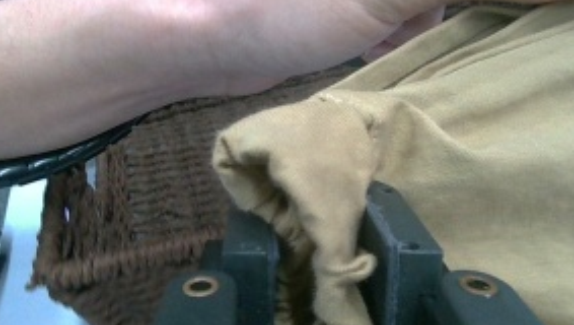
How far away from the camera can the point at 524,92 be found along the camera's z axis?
114 mm

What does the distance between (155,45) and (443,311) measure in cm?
12.2

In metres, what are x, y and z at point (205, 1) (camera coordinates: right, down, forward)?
(-0.025, -0.050, 0.139)

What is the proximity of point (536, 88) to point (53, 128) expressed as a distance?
6.55 inches

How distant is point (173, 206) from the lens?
1.141ft

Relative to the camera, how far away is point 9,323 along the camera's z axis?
0.292 m

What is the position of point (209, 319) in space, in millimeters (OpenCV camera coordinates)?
(-11, 23, 62)

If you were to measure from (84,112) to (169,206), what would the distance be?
18.7 centimetres

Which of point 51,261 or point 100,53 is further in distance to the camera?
point 51,261

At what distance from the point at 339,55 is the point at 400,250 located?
65mm

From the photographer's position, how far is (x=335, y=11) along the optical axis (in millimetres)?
129

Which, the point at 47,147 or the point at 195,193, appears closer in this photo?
the point at 47,147

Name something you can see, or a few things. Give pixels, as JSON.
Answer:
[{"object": "fabric", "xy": [552, 181]}]

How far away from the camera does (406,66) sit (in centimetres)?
13.4

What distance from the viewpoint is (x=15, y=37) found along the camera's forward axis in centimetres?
15.4

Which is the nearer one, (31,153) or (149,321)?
(31,153)

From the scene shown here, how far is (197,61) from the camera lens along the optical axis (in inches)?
5.86

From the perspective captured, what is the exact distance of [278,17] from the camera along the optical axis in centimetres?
13.3
